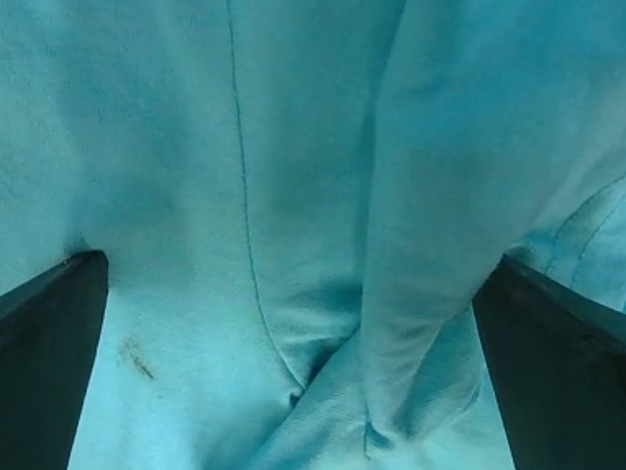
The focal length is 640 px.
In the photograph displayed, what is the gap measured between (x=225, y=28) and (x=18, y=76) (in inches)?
1.62

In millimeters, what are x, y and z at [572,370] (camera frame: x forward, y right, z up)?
(101, 39, -21)

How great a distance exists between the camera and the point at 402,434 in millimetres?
162

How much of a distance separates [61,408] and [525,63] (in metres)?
0.107

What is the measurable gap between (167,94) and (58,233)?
0.041m

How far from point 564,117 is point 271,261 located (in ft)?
0.220

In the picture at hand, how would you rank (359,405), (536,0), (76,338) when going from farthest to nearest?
(359,405)
(76,338)
(536,0)

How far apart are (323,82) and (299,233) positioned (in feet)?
0.113

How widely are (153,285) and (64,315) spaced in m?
0.026

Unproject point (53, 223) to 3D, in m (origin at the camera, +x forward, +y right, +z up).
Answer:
(0.136, -0.056, 0.003)

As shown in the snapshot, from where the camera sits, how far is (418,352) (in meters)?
0.147

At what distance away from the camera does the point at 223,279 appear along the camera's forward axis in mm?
146

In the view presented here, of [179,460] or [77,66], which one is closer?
[77,66]

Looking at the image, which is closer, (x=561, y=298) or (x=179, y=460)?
(x=561, y=298)

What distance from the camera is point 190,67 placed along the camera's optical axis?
11.9 cm

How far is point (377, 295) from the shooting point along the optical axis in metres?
0.137

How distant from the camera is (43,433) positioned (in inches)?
4.52

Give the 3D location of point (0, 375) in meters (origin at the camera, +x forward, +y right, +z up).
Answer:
(0.098, -0.048, -0.021)

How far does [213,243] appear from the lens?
0.141m

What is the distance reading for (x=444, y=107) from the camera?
116 mm

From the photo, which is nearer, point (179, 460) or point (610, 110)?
point (610, 110)

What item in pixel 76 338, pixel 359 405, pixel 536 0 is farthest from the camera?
pixel 359 405

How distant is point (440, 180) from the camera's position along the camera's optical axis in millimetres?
120
